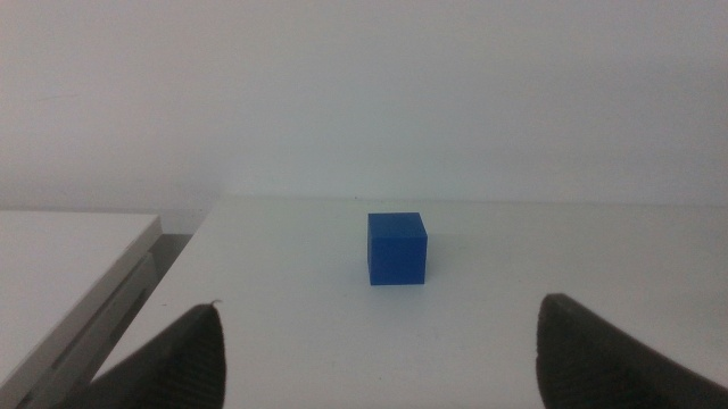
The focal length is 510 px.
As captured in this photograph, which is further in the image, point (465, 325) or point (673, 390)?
point (465, 325)

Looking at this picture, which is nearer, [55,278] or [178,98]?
[55,278]

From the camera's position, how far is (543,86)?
0.574 metres

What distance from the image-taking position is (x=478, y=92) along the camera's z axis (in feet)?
1.896

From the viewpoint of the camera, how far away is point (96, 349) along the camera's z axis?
46.4 centimetres

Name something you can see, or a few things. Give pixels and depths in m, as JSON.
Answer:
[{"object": "blue cube", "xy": [397, 247], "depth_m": 0.443}]

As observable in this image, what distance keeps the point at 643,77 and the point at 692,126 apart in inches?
3.44

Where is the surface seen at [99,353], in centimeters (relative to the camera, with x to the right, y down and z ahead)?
(-23.9, 13.5, 46.9)

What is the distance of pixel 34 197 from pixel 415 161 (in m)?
0.476

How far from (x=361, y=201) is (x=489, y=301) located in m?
0.230

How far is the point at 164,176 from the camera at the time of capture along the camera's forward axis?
631 millimetres

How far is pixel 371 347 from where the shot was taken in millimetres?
396

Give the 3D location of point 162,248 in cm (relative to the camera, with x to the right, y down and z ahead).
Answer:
(-24.3, 5.3, 62.5)

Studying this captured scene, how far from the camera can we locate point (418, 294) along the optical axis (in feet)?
1.498

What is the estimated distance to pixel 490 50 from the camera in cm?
55.8

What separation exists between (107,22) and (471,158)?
0.430m

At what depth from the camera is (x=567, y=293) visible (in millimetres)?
461

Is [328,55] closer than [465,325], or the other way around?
[465,325]
